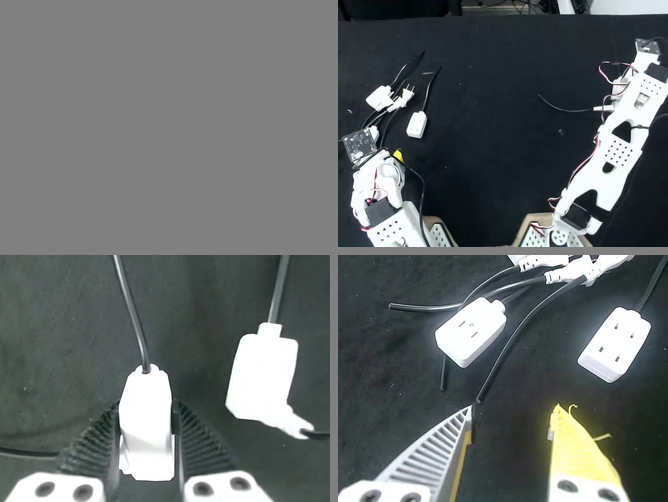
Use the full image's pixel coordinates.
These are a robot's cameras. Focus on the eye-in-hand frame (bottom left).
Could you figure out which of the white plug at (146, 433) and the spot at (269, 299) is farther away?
the spot at (269, 299)
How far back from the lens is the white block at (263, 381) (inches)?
about 4.8 inches
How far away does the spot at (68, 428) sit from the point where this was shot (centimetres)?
about 15.7 centimetres
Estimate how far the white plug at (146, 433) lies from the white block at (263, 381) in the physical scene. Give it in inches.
about 2.6 inches
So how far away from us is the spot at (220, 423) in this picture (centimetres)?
about 15.8 centimetres
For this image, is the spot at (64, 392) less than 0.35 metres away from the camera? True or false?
true
